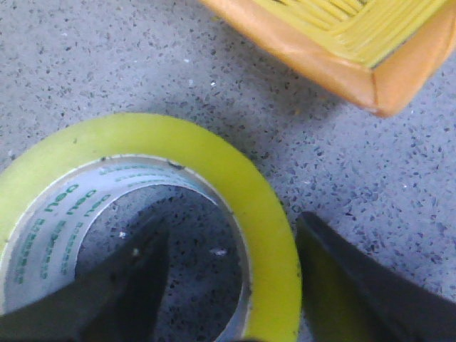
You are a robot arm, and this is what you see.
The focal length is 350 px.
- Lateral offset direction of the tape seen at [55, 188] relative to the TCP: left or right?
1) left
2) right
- 1)
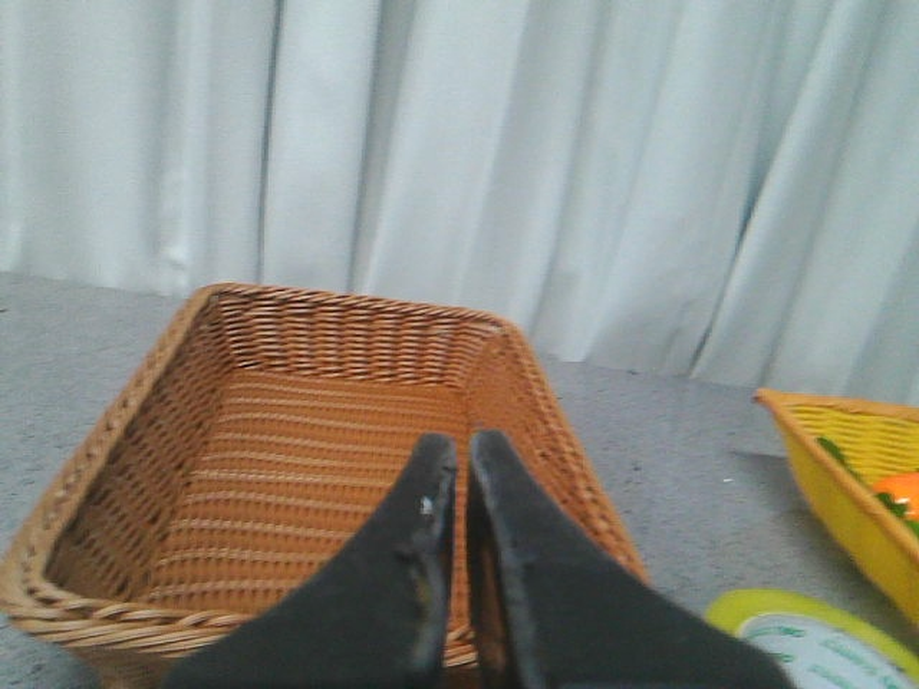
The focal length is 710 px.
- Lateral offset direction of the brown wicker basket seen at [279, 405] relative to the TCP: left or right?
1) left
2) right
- 1)
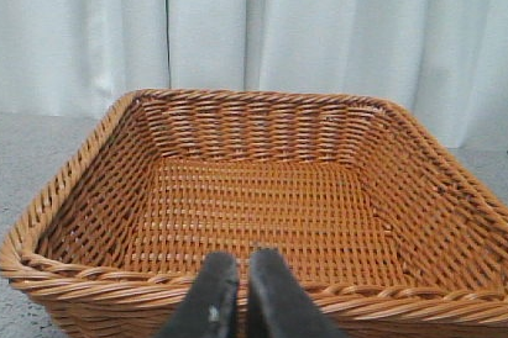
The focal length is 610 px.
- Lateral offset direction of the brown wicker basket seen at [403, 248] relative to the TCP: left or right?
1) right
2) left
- 1)
